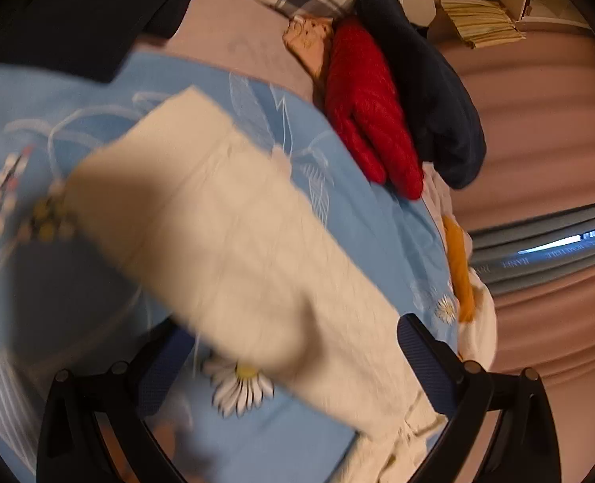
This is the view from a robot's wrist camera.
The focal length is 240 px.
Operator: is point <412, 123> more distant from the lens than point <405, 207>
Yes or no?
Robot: no
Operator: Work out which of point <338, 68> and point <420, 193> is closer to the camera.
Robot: point <338, 68>
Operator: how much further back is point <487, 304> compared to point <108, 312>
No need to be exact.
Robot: 463 millimeters
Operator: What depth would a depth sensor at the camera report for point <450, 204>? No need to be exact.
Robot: 901 millimeters
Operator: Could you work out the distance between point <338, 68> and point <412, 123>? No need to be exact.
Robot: 121 millimeters
